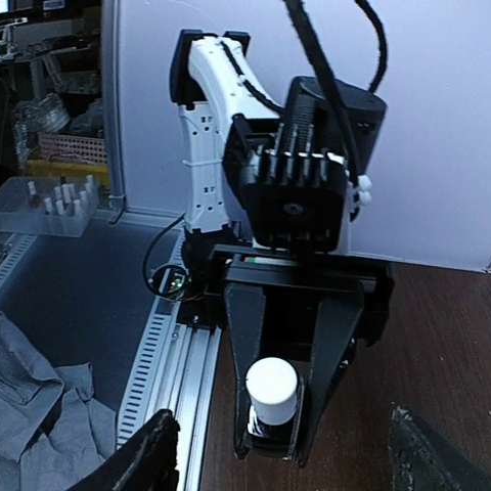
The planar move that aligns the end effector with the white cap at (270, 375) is 0 cm to the left and 1 cm up.
